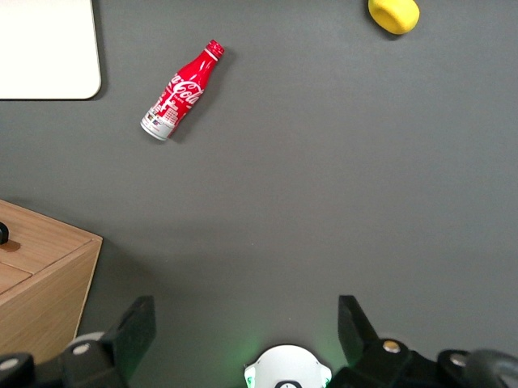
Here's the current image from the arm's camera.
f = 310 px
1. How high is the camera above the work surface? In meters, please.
Approx. 0.576m.
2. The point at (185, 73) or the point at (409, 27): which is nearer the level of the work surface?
The point at (409, 27).
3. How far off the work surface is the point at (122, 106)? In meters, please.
Approx. 0.000m.
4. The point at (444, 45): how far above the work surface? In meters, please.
Approx. 0.000m.
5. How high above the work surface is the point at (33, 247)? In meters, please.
Approx. 0.106m.
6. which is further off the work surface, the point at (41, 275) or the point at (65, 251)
The point at (41, 275).
